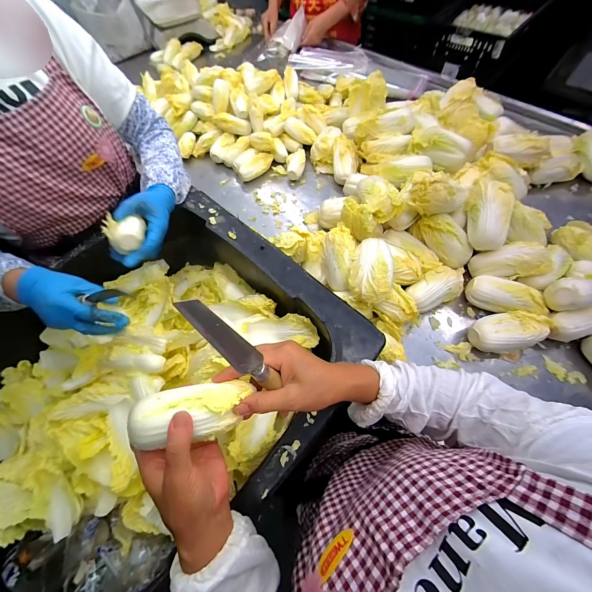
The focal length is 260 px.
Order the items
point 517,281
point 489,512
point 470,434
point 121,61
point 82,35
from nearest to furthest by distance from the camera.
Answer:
point 489,512 < point 470,434 < point 82,35 < point 517,281 < point 121,61

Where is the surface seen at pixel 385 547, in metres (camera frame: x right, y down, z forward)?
(0.069, 0.193, 0.198)

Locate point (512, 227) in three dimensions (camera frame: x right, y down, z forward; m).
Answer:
(0.455, -0.145, 0.541)

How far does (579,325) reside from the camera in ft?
1.56

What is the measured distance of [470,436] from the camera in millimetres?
285

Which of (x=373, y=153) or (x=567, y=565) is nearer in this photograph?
(x=567, y=565)

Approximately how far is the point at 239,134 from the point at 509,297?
846 millimetres

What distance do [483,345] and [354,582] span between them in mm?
472

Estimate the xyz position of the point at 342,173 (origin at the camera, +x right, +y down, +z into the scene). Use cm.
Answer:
(13.2, -34.5, 72.7)

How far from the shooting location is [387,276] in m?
0.49

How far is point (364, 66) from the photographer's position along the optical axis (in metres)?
0.92

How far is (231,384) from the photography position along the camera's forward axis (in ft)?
0.90

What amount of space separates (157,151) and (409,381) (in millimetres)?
623

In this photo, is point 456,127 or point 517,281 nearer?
point 517,281

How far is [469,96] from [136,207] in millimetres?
885

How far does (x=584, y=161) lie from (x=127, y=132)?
3.419 ft

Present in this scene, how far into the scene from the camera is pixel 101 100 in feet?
1.57

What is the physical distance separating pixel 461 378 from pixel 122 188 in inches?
27.59

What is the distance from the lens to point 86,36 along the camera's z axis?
44.2 cm

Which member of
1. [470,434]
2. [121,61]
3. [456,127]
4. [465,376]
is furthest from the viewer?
[121,61]

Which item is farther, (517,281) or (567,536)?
(517,281)

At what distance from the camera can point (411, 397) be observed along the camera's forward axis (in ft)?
0.99

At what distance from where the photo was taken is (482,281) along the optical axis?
542mm
